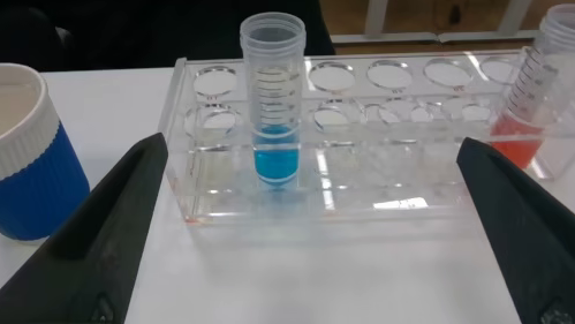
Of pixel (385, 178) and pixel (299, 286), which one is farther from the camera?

pixel (385, 178)

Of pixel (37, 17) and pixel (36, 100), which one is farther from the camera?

pixel (37, 17)

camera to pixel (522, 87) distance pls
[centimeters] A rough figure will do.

20 centimetres

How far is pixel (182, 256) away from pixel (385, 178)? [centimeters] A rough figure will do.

14 centimetres

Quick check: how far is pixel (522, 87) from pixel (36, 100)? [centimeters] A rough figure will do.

27 centimetres

